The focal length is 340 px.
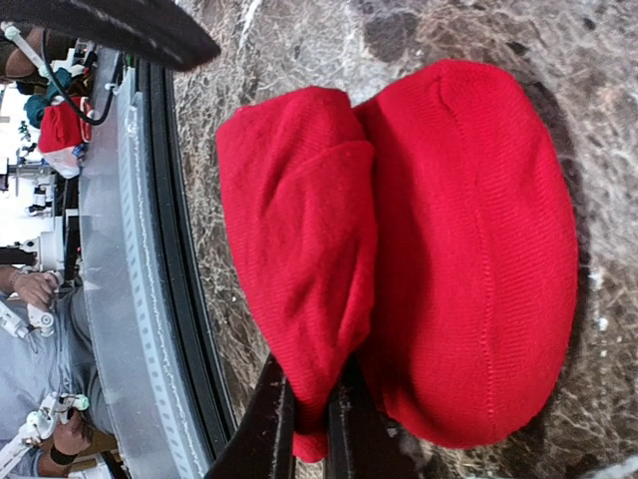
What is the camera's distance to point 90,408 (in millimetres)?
645

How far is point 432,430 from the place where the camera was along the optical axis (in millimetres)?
62

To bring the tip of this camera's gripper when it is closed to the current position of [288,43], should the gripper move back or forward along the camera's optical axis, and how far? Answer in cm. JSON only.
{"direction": "forward", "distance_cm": 2.7}

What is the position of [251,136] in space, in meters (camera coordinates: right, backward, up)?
(-0.013, -0.073, 0.023)

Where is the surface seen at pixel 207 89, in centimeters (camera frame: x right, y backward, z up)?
(-5.0, -15.2, 7.4)

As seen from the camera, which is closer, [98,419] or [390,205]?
[390,205]

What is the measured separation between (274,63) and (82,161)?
0.58 m

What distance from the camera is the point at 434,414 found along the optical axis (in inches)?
2.42

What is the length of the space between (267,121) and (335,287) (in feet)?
0.13

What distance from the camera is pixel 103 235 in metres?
0.34

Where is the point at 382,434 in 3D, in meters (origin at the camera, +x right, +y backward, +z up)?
(0.011, -0.047, -0.030)

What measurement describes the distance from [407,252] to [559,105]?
4.4 centimetres

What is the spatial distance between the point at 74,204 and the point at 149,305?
0.56 m

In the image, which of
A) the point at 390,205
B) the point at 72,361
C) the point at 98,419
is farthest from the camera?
the point at 72,361

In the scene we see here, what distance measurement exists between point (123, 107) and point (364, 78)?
278 millimetres

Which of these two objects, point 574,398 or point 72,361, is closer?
point 574,398

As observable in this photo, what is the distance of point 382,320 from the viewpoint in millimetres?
71

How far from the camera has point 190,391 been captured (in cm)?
18.3

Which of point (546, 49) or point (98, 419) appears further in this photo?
point (98, 419)

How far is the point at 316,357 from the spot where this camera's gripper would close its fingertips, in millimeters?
20

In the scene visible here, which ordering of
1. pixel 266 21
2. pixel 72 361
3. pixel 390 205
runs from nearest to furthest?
pixel 390 205
pixel 266 21
pixel 72 361

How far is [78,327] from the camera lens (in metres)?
0.69

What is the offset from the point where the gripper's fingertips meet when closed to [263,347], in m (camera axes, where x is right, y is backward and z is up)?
(-0.018, -0.044, -0.011)

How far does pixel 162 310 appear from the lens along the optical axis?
201mm

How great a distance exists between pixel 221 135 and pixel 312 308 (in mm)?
48

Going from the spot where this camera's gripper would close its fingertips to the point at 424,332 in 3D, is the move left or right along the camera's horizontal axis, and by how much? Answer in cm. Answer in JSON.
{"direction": "right", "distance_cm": 2.2}

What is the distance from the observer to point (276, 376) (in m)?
0.06
